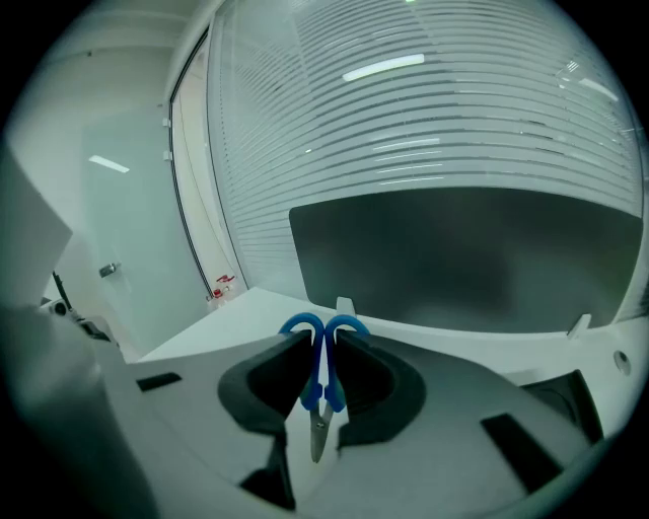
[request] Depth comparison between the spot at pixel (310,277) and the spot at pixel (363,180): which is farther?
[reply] spot at pixel (310,277)
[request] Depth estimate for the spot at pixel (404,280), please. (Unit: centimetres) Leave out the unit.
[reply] 23.1
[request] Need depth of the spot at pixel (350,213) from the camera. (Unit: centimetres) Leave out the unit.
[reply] 23.7
